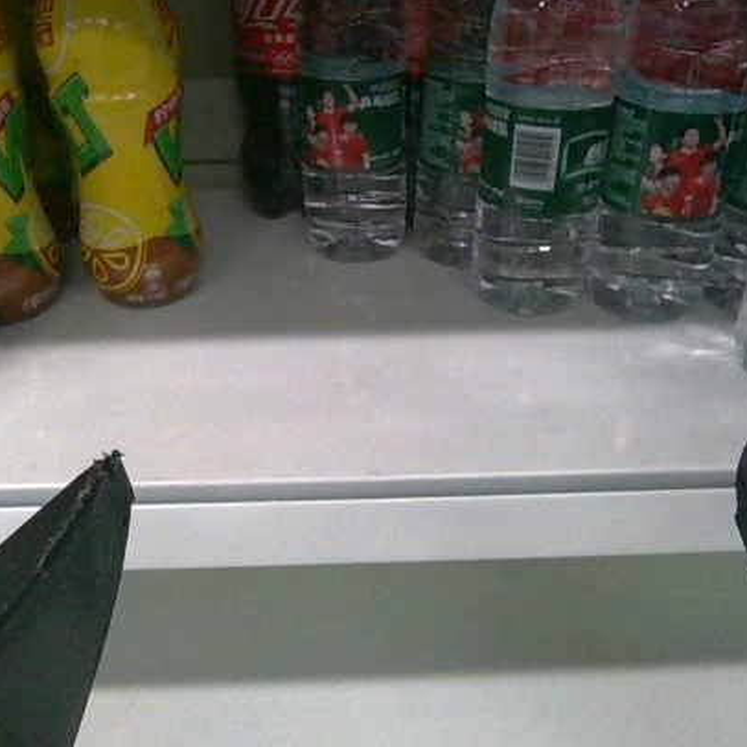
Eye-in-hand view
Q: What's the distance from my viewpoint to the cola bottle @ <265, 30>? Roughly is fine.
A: Maybe 18 inches.
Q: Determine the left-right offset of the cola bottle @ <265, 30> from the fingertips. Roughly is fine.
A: About 3 inches left.
